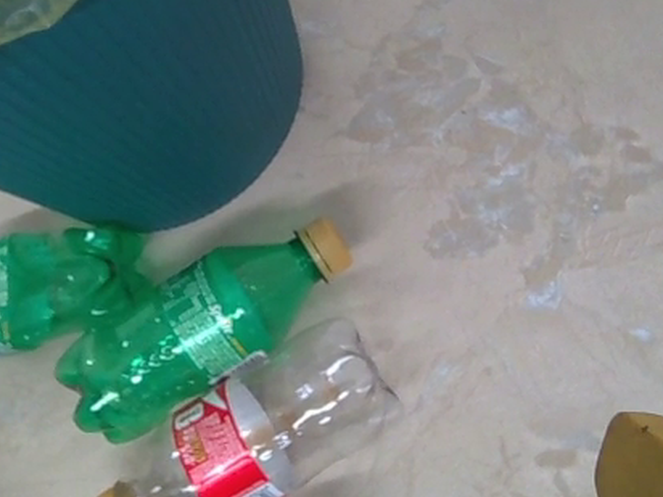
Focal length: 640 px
Input: Seen through the back of a slide of this image, which side holds the green bottle at [219, 314], right or left?
Output: right
Input: Which half of the photo would you search to find the green bottle at [219, 314], left or right?
Output: left
